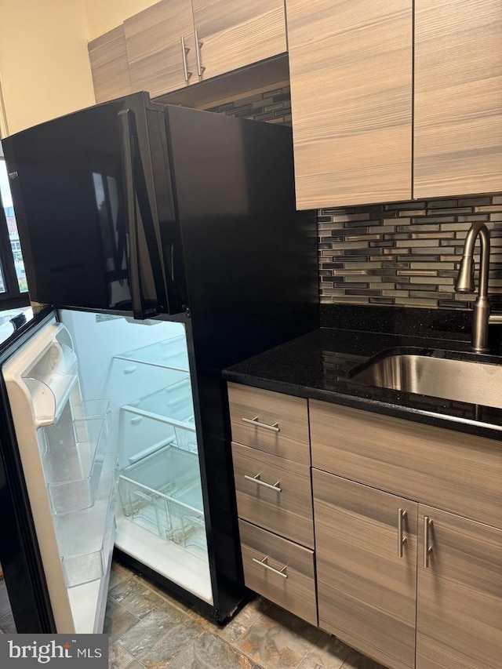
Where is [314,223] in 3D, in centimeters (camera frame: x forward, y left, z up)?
(176, -24, 42)

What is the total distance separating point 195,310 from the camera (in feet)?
4.38

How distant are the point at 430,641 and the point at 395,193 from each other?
1.13 meters

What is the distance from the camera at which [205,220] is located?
4.38 ft

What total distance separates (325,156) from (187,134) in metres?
0.39

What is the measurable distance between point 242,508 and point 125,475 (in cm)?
71

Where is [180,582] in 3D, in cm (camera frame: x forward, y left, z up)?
(166, 25, -88)

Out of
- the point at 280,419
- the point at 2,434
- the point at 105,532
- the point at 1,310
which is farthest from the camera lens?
the point at 1,310

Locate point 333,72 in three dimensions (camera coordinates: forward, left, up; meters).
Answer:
(1.26, -0.22, 0.70)

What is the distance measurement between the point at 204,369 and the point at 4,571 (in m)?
0.71

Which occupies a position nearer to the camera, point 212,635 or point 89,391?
point 212,635

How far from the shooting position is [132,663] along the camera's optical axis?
147 cm

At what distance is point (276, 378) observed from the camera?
1310mm

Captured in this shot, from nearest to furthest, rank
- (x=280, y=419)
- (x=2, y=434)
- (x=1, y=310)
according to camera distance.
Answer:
(x=2, y=434) < (x=280, y=419) < (x=1, y=310)

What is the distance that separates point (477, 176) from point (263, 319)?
74 cm

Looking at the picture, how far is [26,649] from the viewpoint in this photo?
1219 millimetres

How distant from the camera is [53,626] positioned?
1219mm

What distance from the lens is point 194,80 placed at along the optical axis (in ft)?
5.19

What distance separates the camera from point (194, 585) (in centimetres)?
163

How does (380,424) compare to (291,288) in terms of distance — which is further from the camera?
(291,288)

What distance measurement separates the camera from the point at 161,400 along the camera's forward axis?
6.44ft

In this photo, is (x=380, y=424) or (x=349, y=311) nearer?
(x=380, y=424)

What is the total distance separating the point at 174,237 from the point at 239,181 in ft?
0.97
